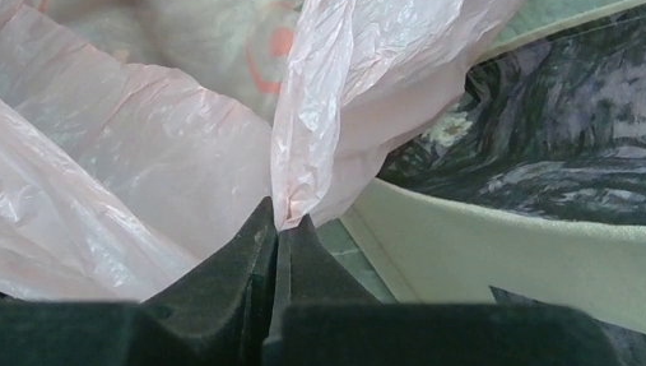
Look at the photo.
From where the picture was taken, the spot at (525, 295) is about 12in away.
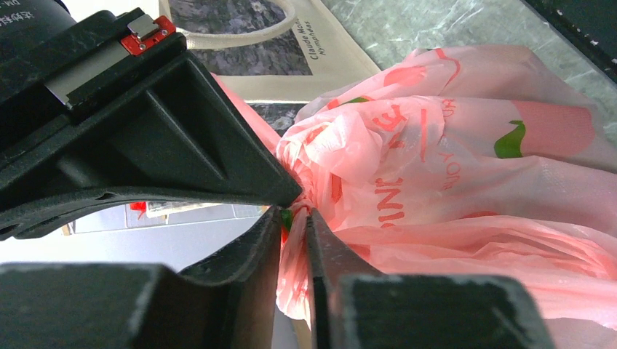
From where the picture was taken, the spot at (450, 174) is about 7in away.
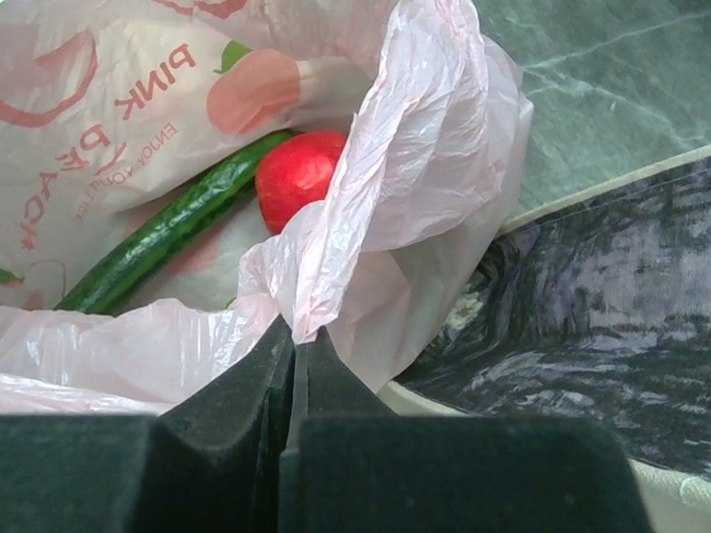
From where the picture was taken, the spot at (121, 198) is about 13in away.
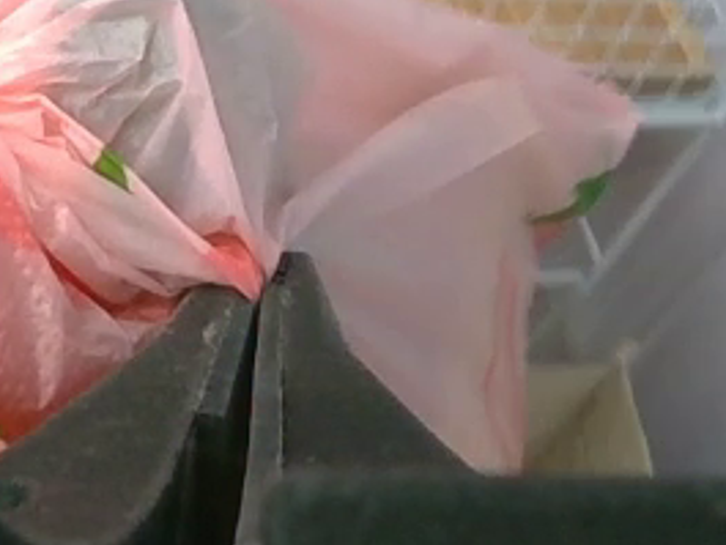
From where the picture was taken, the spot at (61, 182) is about 5in away.
